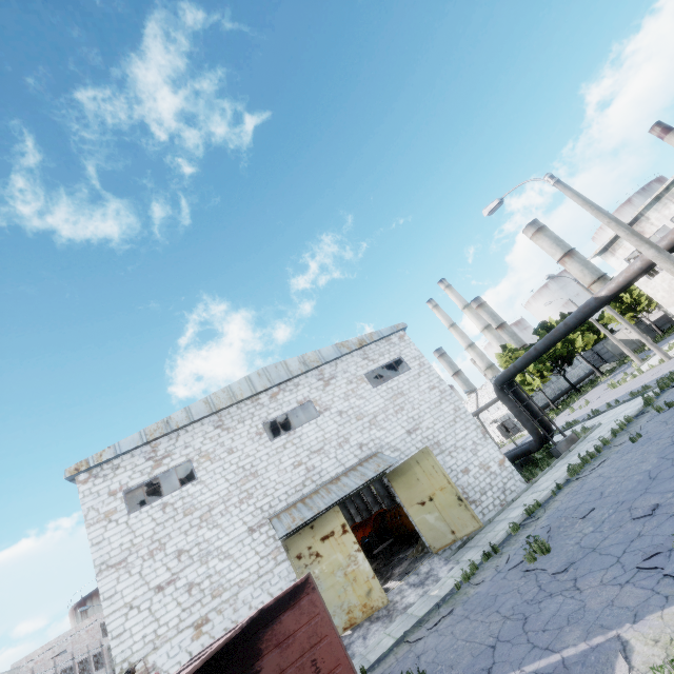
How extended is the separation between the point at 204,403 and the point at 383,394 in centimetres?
961

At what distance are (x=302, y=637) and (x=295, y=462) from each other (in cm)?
895

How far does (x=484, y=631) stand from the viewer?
7.91 meters

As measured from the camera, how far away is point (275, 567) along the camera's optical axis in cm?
1390

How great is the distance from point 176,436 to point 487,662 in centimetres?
1430

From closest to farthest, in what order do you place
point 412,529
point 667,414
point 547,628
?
point 547,628 < point 667,414 < point 412,529

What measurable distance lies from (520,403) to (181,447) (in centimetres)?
1891

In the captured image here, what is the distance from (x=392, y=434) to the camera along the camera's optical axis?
59.0 ft

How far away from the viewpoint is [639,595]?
5918 millimetres

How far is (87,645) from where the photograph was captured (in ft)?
154

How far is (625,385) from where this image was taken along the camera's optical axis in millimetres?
27375

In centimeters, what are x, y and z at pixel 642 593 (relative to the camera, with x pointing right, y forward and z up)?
(537, 591, -450)

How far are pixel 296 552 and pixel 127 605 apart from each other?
6.34 meters

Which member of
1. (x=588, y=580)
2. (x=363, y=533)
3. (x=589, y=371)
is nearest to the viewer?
(x=588, y=580)

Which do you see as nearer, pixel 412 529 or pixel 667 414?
pixel 667 414

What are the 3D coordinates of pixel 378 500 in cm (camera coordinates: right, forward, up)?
(452, 3662, -1780)

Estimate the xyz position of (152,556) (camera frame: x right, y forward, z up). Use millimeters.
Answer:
(-7361, 13422, -8745)

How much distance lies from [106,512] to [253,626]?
10.1 meters

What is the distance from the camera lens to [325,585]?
1349cm

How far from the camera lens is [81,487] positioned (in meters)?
14.3

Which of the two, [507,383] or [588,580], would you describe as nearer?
[588,580]

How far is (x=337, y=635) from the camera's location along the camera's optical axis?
757 cm

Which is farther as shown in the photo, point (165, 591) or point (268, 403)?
point (268, 403)
